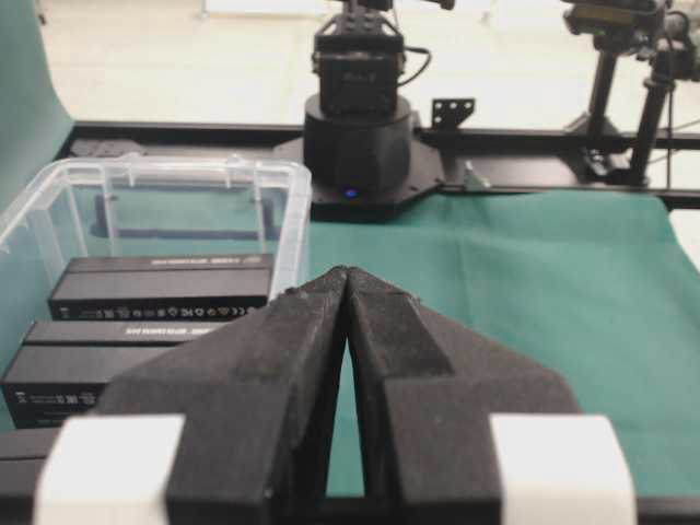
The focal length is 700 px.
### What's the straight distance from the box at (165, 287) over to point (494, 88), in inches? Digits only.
96.8

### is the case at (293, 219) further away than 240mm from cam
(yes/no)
yes

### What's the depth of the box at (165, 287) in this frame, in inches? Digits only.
19.4

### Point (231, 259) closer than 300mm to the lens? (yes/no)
no

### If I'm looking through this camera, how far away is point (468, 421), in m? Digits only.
0.080

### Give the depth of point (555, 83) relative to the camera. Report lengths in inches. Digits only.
109.5

